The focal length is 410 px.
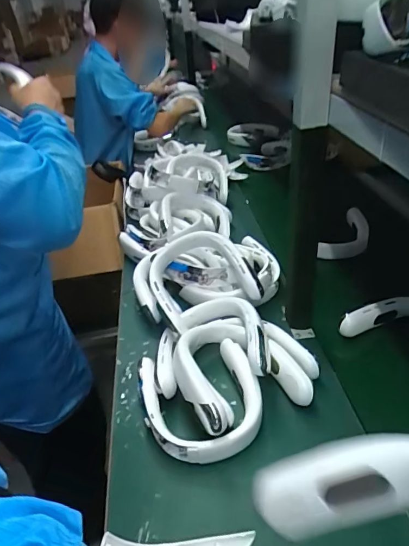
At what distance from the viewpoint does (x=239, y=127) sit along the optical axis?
188.6cm

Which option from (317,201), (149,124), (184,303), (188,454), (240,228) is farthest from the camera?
(149,124)

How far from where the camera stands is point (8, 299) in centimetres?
69.6

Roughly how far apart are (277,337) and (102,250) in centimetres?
67.1

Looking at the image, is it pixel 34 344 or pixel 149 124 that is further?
pixel 149 124

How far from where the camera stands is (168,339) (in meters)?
0.752

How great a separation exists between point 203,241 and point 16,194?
413 mm

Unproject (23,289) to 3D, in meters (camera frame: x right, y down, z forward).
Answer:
(-0.328, 0.030, 0.729)

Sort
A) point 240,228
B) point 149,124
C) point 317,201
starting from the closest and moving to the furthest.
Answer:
point 240,228 < point 317,201 < point 149,124

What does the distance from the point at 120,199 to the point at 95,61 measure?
666 mm

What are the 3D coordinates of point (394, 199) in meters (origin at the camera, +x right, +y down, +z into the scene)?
(0.545, -0.212, 1.174)

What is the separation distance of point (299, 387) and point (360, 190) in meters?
0.859

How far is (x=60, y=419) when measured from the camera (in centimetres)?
89.0

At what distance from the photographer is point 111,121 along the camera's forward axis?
1.694 meters

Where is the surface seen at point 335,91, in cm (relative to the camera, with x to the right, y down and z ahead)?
(17.8, -24.7, 55.2)

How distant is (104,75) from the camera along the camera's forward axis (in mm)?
1541

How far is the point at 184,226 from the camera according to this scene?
112.3 cm

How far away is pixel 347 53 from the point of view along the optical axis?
512 millimetres

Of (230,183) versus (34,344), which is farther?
(230,183)

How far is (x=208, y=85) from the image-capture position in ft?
8.904

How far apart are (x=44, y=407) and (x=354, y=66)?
83.1 cm

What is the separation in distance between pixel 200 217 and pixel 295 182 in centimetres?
51.4

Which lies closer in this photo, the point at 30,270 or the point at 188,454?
the point at 188,454
